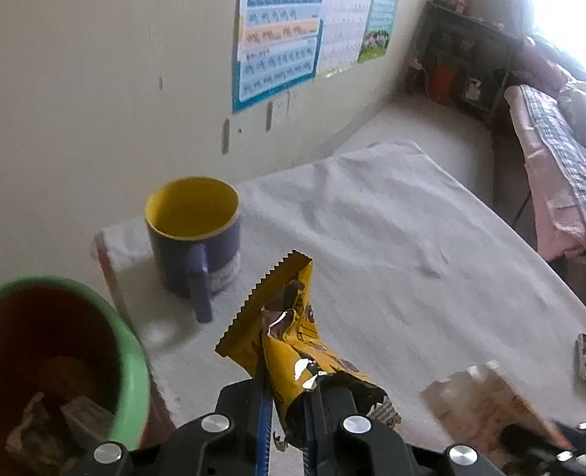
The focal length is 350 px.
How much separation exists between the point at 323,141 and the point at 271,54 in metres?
0.59

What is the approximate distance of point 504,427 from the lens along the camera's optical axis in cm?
15.0

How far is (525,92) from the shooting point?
1392 mm

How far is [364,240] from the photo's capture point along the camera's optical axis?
1.319ft

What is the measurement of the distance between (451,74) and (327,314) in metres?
2.39

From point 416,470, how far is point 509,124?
2.44 m

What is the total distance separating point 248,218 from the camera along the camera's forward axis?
39.9 centimetres

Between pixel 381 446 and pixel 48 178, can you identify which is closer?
pixel 381 446

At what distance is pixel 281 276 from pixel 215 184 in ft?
0.68

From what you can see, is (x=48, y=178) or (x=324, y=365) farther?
(x=48, y=178)

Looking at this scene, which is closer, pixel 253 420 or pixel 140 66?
pixel 253 420

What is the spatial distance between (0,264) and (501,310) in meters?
0.66

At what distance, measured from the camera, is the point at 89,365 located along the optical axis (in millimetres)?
315

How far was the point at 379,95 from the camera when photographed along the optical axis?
171.7 cm

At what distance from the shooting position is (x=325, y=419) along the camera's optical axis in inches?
3.00

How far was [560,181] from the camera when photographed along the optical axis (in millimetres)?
642

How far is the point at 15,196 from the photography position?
341 millimetres

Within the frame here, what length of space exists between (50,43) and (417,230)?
1.733ft

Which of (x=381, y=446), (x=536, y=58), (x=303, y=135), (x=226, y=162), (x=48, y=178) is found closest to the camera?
(x=381, y=446)

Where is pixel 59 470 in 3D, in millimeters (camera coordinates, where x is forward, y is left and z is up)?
(238, 250, -240)

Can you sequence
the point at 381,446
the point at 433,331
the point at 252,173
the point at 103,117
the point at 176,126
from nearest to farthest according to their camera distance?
the point at 381,446 < the point at 433,331 < the point at 103,117 < the point at 176,126 < the point at 252,173

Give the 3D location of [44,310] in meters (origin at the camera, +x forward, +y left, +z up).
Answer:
(0.276, 0.251, -0.066)

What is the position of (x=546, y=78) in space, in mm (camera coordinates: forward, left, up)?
(1507, -1538, 1026)
